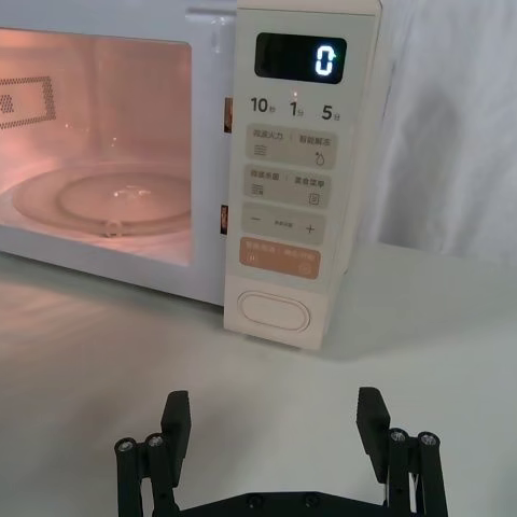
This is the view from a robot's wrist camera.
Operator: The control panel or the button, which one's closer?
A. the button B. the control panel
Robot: B
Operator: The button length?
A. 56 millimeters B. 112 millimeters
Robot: A
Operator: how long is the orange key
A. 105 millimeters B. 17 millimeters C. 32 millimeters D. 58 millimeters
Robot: D
